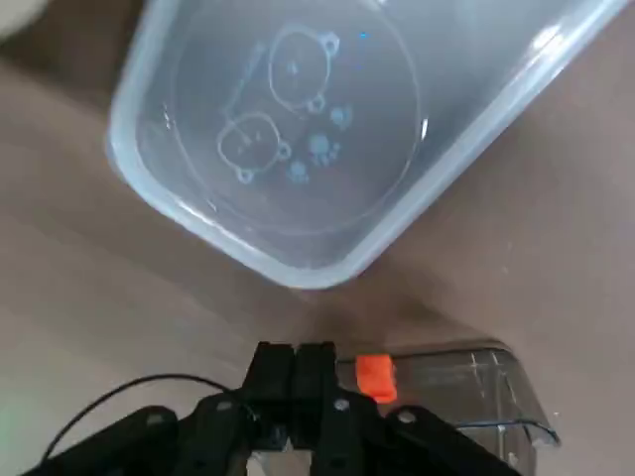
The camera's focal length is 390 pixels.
Q1. Depth comparison between the point at (x=347, y=104) and the point at (x=290, y=200): which is farther?
A1. point at (x=290, y=200)

Q2. Given the point at (x=94, y=103) and the point at (x=429, y=50), return the one farther from the camera.
A2. point at (x=94, y=103)

Q3. From this vantage point, how far off is the point at (x=353, y=419) in inches? Number only.
A3. 4

Q4. Less than 10 in between the lens and the point at (x=522, y=181)? (Y/N)
A4. Y

Q5. Next, the distance between the point at (x=290, y=200) and the point at (x=353, y=419). I need it in inches. Number only.
A5. 3

